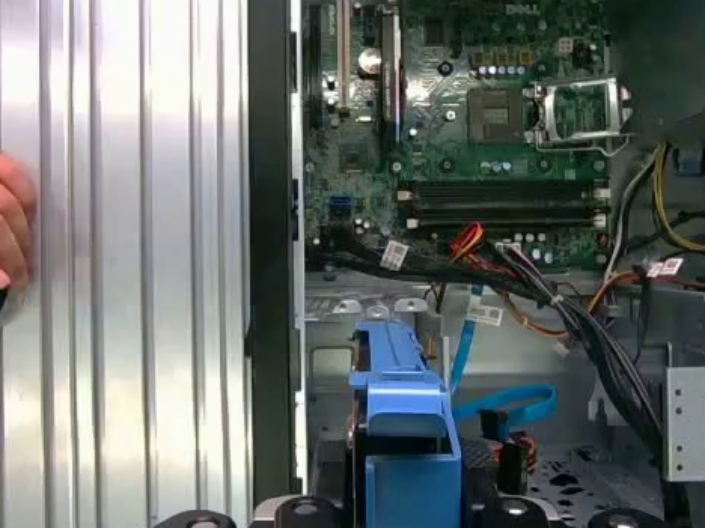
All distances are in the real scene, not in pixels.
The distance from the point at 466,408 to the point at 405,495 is 254 mm.
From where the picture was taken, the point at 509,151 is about 455 mm away.
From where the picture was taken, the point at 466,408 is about 372 mm away.
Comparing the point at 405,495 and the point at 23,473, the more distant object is the point at 23,473.
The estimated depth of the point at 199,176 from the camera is 472 mm.
